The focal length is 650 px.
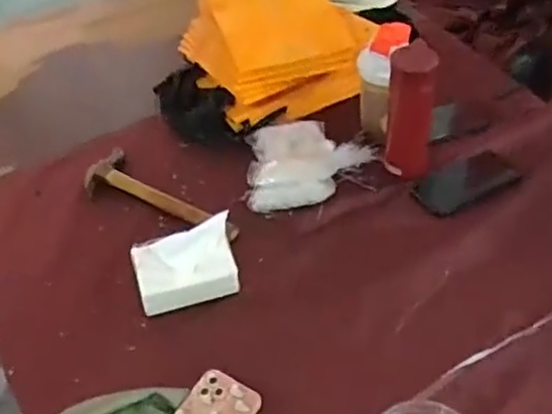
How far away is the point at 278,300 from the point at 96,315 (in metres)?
0.254

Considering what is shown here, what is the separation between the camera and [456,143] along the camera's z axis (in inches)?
41.48

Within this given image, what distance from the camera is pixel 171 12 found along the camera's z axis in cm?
151.0

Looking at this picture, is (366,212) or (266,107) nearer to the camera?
(366,212)

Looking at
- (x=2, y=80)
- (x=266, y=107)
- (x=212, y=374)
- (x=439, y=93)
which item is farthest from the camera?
(x=2, y=80)

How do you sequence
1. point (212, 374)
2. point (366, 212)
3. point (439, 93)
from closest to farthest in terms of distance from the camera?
point (212, 374)
point (366, 212)
point (439, 93)

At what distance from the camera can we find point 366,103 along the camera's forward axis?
1012mm

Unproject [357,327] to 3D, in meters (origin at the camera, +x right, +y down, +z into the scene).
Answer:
(0.103, 0.153, 0.816)

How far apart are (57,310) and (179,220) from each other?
0.714ft

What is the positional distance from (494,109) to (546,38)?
1.685 ft

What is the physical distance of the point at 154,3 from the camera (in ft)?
4.853

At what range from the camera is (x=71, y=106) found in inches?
53.60

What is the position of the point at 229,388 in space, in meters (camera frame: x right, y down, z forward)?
(-0.055, 0.214, 0.765)

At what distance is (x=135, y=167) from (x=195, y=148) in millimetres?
100

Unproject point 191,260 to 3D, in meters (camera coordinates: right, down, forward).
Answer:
(-0.107, 0.069, 0.836)

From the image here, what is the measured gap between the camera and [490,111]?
1167 millimetres

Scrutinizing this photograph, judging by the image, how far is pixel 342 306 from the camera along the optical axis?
0.838 m

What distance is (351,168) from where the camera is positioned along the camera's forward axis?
3.370 ft

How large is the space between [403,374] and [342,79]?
536 mm

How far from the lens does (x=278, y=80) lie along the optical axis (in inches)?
41.44

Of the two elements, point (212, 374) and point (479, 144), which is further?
point (479, 144)

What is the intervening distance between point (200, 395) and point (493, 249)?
440mm

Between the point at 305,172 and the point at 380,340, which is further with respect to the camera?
the point at 305,172
